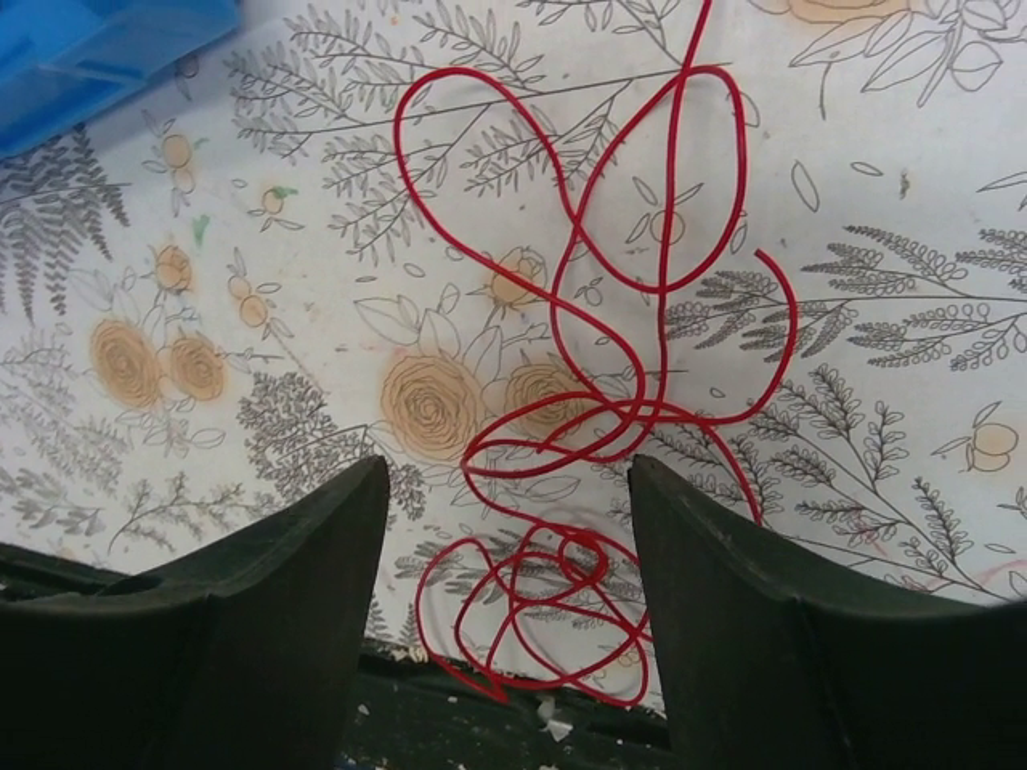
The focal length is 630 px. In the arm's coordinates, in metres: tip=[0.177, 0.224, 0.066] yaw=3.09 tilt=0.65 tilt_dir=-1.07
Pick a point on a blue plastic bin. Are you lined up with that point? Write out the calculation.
Blue plastic bin: pixel (76, 56)
Going straight down, the gripper lands at: (575, 401)
Gap right in the image ≈ -0.121 m
Gap up in the image ≈ 0.095 m
Image right, in the arm's axes = (cos(yaw), sin(yaw)) = (cos(3.09), sin(3.09)) = (-0.999, 0.052)
Image up, in the arm's axes = (-sin(yaw), cos(yaw)) = (-0.052, -0.999)
Move = gap right * image right + gap up * image up = -0.121 * (-0.999, 0.052) + 0.095 * (-0.052, -0.999) = (0.116, -0.101) m
Target = tip + move = (0.177, 0.224) + (0.116, -0.101) = (0.293, 0.123) m
Distance to move = sqrt(0.116^2 + (-0.101)^2) = 0.154 m
Lined up (within 0.02 m)? 0.154 >= 0.02, so no
